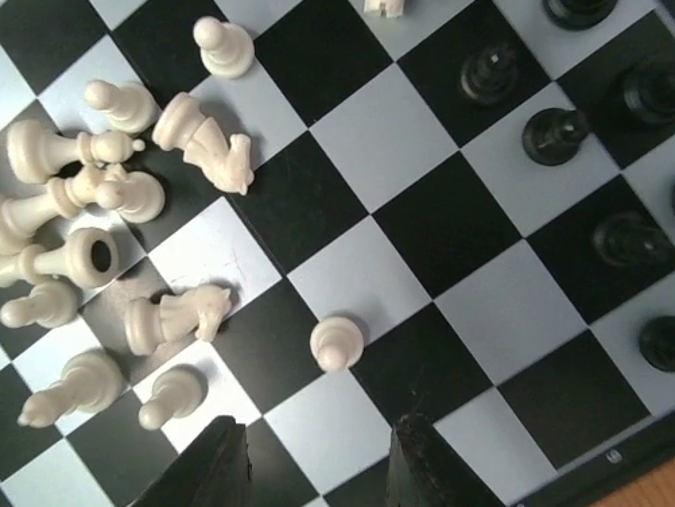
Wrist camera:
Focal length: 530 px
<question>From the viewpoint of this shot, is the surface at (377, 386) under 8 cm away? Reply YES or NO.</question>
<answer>NO.</answer>
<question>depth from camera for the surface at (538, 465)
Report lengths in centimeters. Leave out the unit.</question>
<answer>15.9</answer>
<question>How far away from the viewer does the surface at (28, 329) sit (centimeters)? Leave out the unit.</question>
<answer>17.2</answer>
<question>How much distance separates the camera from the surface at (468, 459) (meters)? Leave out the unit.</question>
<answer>0.161</answer>
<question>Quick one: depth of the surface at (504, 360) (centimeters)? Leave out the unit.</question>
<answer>15.8</answer>
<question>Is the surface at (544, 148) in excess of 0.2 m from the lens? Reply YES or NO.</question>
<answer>NO.</answer>
